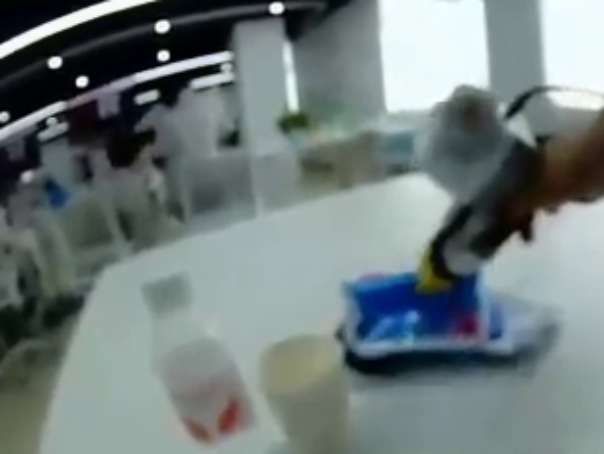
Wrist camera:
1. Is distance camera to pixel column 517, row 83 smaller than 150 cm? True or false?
False
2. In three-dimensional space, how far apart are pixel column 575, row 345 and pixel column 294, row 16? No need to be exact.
666 cm
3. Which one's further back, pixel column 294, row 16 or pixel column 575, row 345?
Pixel column 294, row 16
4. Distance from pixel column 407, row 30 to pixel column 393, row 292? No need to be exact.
432 cm
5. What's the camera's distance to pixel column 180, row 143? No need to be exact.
257 cm
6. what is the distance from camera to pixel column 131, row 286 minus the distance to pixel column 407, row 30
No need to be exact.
-317 cm
